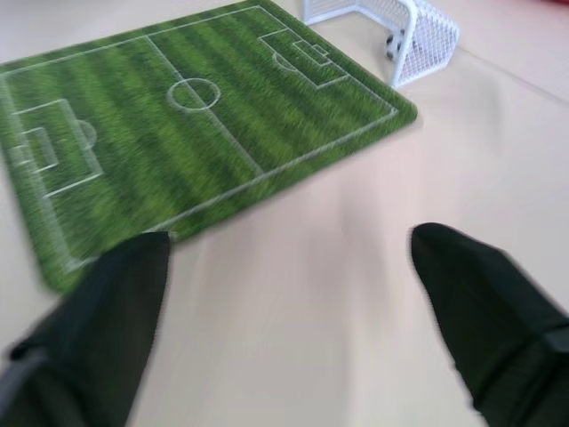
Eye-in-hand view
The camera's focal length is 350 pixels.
Along the viewing direction, how far away is the surface at 447,242? (Unit: millimetres) Digits only.
83
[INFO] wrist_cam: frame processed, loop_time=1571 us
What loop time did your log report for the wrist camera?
The log reported a loop time of 1571 us.
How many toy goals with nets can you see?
Just one
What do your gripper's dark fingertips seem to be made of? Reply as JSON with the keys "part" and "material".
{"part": "gripper fingertips", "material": "rubber or plastic"}
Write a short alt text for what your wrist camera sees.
A green mat printed like a soccer field lies on a pale surface beside a small white toy goal with a ball in it.
Determine whether the ball at pixel 391,42 is positioned at a distance of less than 150 millimetres from the camera. Yes or no?
No.
What distance separates the surface at 33,282 from the camera? (Unit: millimetres) Digits only.
152
